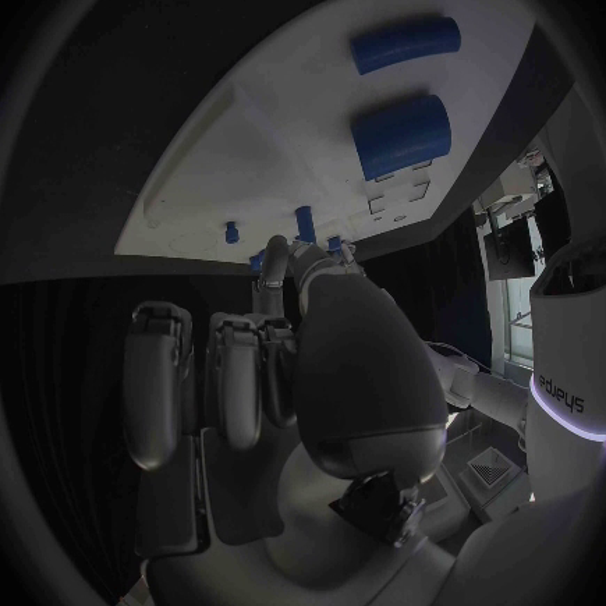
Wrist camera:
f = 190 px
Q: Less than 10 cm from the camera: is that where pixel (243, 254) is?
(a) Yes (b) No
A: b
